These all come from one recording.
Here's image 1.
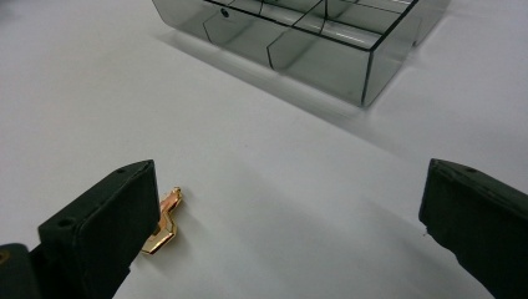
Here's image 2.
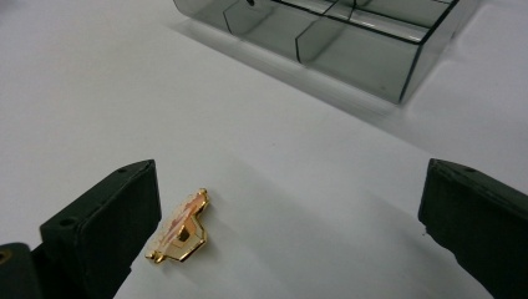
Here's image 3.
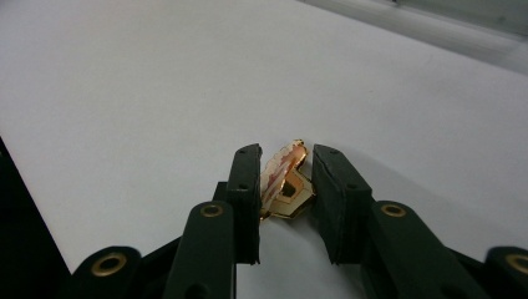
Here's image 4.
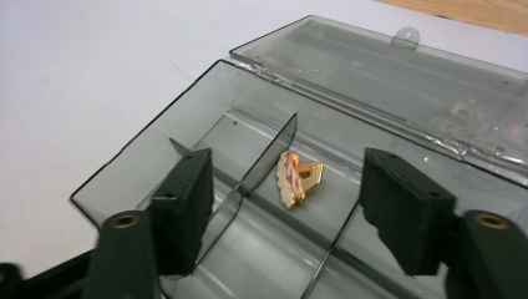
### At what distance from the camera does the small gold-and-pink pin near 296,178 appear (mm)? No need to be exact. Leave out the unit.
165

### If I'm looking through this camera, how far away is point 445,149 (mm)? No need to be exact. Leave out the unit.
128

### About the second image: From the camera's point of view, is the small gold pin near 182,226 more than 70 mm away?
yep

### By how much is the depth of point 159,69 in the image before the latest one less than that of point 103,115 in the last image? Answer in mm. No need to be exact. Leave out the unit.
60

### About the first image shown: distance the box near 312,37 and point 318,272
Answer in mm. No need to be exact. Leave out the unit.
103

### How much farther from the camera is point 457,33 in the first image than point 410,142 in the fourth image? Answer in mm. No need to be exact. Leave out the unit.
40

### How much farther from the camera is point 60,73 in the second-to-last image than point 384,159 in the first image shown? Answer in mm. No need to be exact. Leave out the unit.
67

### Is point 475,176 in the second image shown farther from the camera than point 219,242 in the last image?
nope

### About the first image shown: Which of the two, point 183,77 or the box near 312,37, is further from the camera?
point 183,77

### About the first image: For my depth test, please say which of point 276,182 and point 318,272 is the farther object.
point 276,182

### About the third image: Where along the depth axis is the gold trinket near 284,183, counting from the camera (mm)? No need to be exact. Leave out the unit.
97

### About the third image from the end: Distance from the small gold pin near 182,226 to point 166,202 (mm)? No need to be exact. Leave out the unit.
23

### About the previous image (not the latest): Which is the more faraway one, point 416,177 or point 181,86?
point 181,86

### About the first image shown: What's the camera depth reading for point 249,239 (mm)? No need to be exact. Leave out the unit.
122

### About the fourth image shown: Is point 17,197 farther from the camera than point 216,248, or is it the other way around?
point 17,197

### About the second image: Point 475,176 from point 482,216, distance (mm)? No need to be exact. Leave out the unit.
12

